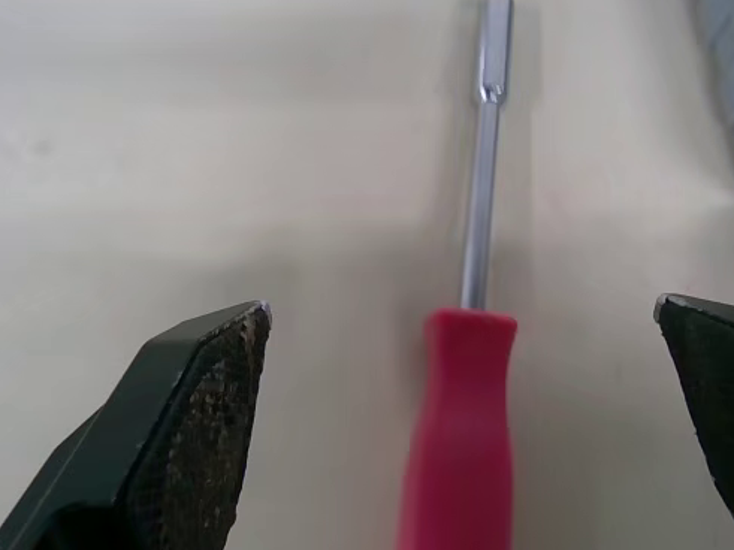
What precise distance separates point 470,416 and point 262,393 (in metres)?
0.039

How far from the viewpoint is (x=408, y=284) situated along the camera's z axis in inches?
4.88

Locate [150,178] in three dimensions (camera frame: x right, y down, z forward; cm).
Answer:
(-4.8, -2.1, 13.3)

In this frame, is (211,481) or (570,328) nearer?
(211,481)

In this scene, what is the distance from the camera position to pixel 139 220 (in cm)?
12.9

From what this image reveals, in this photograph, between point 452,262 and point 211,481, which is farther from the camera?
point 452,262

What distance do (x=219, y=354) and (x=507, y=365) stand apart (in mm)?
59

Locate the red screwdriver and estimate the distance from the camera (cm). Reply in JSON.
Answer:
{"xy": [455, 470], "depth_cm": 10.1}

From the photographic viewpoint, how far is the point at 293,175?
5.21 inches

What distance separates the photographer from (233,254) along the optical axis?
12.6cm

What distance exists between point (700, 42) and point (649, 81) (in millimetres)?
20

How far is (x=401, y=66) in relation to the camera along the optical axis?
0.141 m

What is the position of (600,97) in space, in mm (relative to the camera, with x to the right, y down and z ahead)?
(58, -44, 138)

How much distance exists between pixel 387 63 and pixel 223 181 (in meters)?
0.049

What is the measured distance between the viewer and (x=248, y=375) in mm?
93

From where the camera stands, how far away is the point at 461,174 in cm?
13.3

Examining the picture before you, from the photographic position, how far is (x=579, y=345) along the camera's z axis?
0.389ft

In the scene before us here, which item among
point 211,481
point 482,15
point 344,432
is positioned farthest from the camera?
point 482,15
